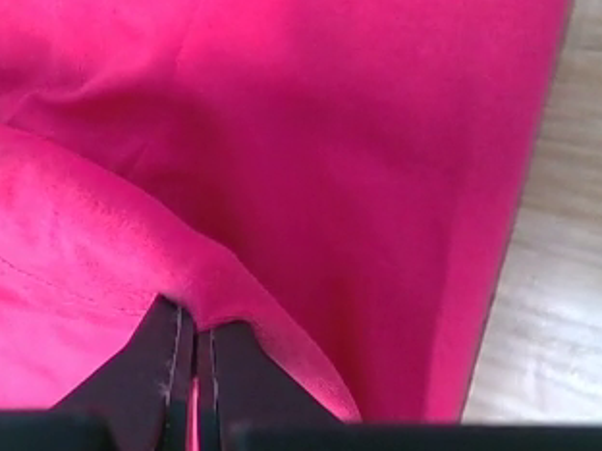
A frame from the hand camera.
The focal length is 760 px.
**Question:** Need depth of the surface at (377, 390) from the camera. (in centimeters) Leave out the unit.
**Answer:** 19.8

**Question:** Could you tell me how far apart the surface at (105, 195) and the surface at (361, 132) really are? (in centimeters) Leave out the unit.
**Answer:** 6.2

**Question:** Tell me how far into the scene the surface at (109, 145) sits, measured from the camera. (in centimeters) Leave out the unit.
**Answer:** 21.0

